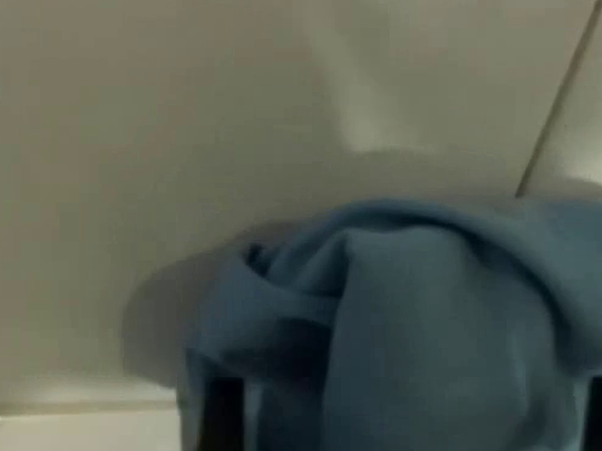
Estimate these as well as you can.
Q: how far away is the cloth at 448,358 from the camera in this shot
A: 16.3 cm
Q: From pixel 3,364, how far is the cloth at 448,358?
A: 8.7 cm
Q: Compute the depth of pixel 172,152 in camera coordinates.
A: 16.3 cm
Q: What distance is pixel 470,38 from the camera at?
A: 17.1 cm
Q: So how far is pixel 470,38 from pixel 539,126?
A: 2.7 cm
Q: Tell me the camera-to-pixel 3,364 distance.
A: 17.4 cm
